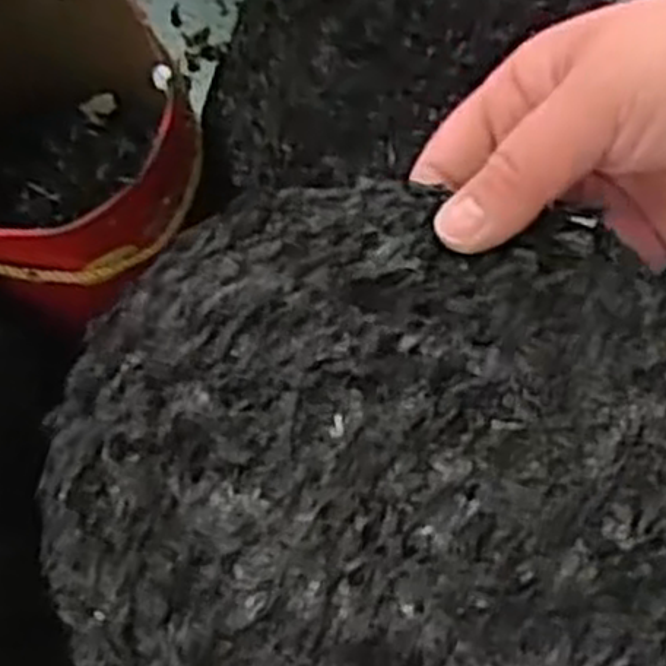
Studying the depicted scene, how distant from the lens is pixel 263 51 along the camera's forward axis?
0.550 meters

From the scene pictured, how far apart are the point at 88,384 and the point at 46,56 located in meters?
0.380

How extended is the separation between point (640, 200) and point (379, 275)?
89 mm

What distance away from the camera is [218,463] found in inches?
12.67

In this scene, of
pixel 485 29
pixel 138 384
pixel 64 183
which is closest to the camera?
pixel 138 384

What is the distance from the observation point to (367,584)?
0.303 metres

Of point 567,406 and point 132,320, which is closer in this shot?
point 567,406

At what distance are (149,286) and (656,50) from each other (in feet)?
0.541

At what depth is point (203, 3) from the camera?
2.459 ft

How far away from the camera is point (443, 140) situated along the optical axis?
36.2cm

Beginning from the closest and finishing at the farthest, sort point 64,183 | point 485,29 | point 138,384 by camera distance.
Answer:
point 138,384 < point 485,29 < point 64,183

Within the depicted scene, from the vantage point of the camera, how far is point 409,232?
1.126 feet

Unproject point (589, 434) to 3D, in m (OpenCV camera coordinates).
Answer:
(0.070, 0.028, 0.300)

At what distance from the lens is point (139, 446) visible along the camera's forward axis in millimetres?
327

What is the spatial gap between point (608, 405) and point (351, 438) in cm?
7.2

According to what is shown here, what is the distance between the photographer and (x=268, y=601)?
30.7cm

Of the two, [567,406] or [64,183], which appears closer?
[567,406]

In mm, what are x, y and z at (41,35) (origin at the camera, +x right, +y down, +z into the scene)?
(-165, -167, 639)

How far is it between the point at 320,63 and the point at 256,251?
8.89 inches

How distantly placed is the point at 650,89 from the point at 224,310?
0.139 metres

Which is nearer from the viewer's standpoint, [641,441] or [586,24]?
[641,441]

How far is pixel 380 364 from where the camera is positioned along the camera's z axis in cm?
31.8

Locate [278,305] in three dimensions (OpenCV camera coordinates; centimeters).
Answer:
(-1.7, -0.8, 34.1)
